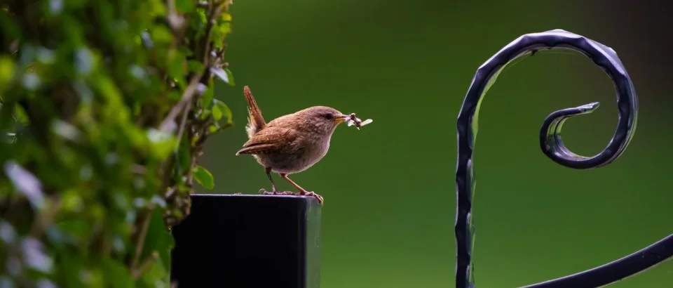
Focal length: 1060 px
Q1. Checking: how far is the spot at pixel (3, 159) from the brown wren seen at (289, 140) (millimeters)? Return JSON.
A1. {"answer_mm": 371}

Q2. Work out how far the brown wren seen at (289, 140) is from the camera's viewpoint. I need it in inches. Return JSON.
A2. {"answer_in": 28.2}

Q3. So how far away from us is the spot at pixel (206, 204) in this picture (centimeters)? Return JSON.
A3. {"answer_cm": 44.3}

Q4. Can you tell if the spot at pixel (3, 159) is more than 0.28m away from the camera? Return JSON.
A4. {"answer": true}

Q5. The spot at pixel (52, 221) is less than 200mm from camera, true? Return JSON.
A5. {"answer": false}

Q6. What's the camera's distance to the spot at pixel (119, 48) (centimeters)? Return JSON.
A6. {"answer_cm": 36.5}

